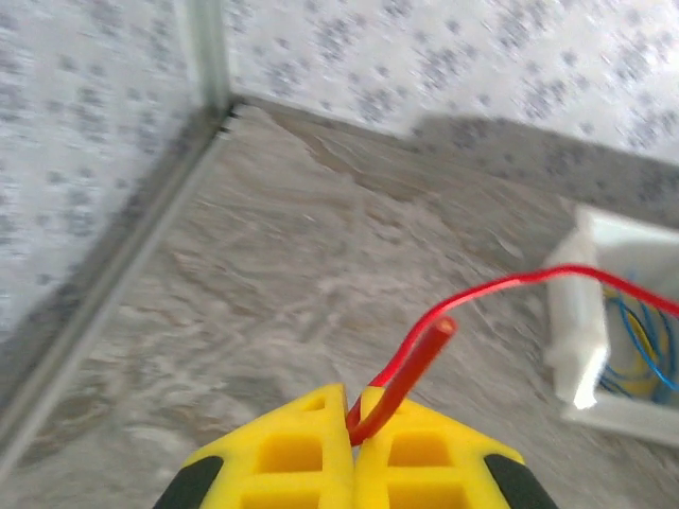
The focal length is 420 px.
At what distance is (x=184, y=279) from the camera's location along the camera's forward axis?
1.238 ft

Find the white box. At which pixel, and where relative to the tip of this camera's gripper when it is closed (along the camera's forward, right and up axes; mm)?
[578, 319], offset (249, 192, -18)

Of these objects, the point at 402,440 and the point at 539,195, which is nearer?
the point at 402,440

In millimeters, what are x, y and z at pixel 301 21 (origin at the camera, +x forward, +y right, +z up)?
(438, -45, 248)

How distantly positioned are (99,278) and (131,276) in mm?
38

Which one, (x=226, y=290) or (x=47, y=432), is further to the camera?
(x=226, y=290)

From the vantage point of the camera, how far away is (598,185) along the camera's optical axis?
503 millimetres

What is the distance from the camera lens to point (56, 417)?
0.303 metres

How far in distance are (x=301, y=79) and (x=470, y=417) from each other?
1.331ft

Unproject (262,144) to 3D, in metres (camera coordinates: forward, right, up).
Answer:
(0.483, -0.095, 0.128)

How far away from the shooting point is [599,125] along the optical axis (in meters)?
0.444

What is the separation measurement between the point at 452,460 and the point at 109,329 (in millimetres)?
352

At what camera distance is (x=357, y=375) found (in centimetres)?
34.9

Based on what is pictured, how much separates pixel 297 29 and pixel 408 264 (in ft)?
0.917

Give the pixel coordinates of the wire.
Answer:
(499, 284)

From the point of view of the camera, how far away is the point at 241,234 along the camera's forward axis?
1.351 ft

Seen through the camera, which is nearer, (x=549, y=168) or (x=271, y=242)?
(x=271, y=242)

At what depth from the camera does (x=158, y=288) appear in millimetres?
369

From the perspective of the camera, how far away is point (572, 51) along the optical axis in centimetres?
39.3
